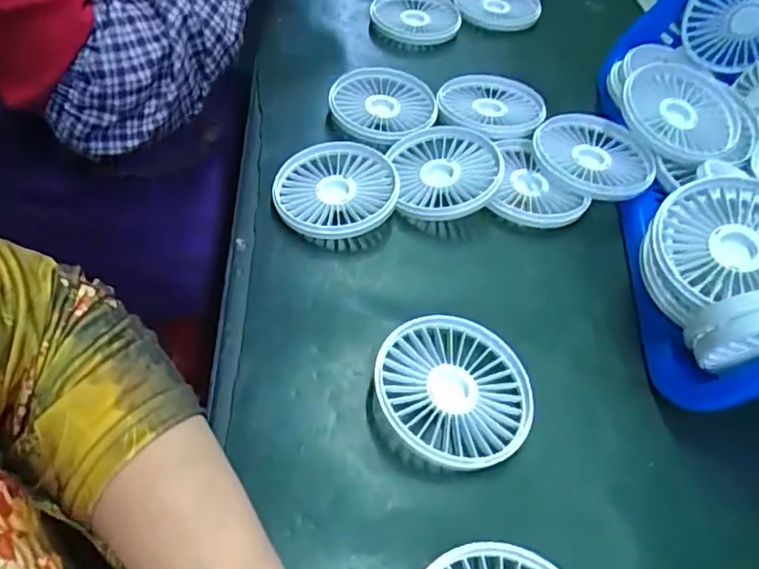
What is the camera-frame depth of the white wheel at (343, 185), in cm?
43.6
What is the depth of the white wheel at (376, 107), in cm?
51.0
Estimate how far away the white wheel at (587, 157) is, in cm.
46.2
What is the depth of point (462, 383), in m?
0.326
